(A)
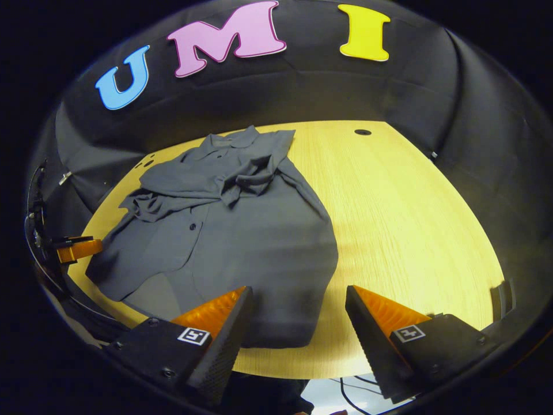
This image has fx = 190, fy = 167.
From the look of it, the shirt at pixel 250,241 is 253 mm from the camera.
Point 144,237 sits 291 mm from the camera.
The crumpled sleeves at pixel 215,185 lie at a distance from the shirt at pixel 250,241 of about 183 mm.
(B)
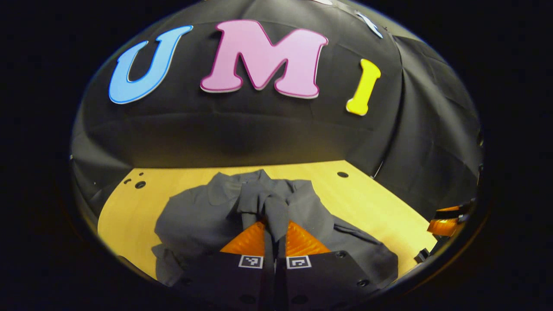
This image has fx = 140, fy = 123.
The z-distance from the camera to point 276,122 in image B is 446 mm.
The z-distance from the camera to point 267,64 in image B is 309 mm.
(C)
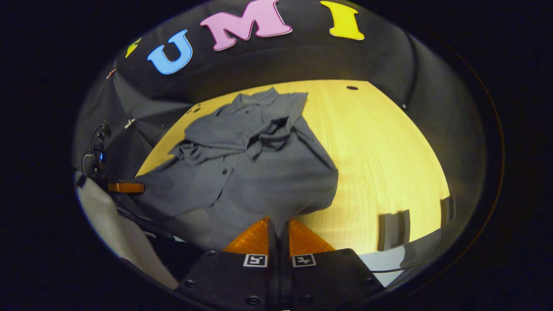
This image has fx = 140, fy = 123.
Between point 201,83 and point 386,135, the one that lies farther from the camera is point 201,83.
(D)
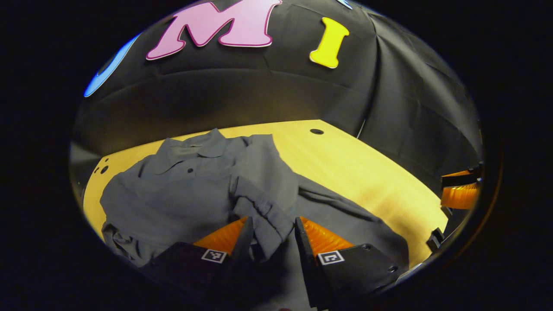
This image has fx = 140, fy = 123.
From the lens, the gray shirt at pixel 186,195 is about 195 mm away.
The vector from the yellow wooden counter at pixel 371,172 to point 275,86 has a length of 421 mm.
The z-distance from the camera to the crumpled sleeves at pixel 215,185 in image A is 371 mm.
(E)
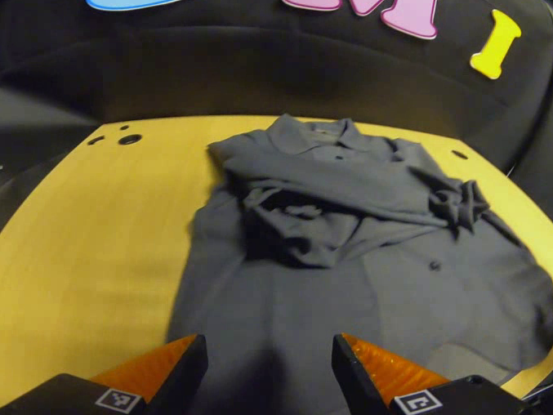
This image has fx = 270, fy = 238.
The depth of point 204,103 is 568 mm.
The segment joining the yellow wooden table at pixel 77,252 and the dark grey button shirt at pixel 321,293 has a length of 270 mm.
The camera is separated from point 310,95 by 576 mm.
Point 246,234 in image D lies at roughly 98 mm from the camera.
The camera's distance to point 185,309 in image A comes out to 182 mm.
